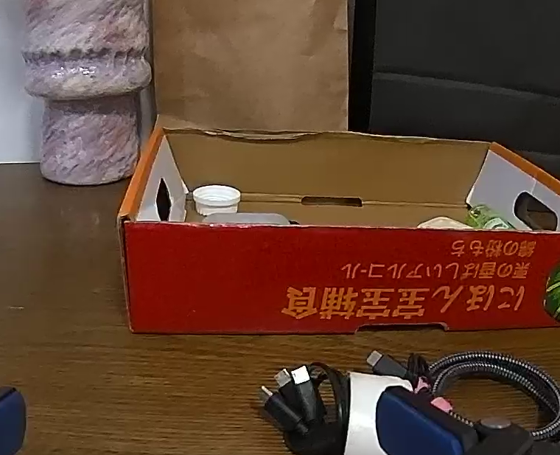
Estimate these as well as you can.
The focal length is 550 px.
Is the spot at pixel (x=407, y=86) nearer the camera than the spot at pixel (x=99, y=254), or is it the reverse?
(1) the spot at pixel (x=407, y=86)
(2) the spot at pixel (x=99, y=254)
2
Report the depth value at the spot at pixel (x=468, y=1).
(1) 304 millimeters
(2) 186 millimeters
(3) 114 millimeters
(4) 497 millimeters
4
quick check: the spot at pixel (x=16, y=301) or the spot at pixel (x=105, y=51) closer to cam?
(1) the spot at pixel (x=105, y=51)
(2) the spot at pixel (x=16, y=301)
2
